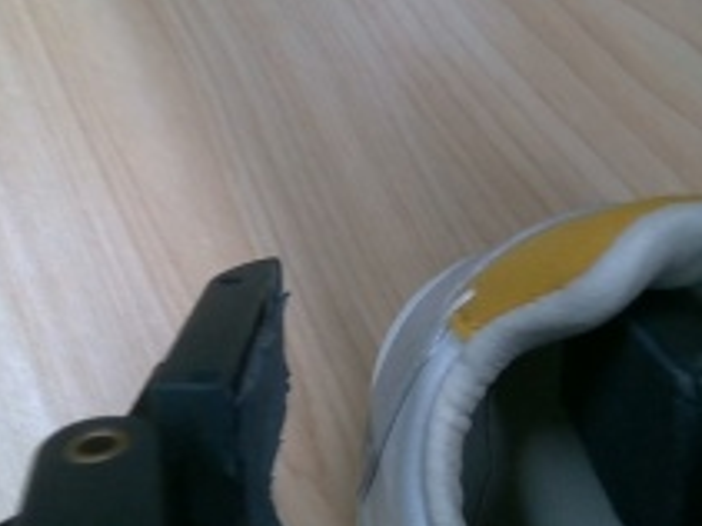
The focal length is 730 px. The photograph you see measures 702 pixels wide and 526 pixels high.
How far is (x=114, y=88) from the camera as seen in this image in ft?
0.519

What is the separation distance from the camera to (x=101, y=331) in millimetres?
140

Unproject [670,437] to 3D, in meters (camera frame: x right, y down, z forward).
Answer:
(0.032, 0.017, 0.071)

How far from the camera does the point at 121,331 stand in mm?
140

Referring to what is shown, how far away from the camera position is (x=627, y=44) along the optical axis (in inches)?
6.49

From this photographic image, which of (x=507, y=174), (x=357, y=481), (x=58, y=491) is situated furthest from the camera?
(x=507, y=174)

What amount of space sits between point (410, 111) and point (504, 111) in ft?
0.067

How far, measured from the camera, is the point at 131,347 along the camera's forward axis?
0.458 feet

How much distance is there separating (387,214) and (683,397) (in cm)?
8.8

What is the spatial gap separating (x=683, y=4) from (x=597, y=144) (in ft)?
0.149

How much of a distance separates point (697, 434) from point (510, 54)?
114 millimetres

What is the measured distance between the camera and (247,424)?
7.4 cm

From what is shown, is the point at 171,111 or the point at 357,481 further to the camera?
the point at 171,111

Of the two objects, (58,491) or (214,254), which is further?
(214,254)

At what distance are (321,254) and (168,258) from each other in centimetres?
3.1

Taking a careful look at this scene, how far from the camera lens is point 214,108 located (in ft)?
0.515

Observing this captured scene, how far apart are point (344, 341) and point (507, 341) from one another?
6.5 cm

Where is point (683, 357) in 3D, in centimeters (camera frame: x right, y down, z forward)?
(3.3, 1.0, 7.2)

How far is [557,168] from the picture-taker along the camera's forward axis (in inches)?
6.06

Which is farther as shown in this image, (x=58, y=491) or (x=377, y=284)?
(x=377, y=284)

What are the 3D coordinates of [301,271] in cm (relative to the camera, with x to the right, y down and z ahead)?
(-1.0, 0.2, 14.5)

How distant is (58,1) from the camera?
0.165 metres

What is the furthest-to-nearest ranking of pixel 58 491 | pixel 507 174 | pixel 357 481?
1. pixel 507 174
2. pixel 357 481
3. pixel 58 491
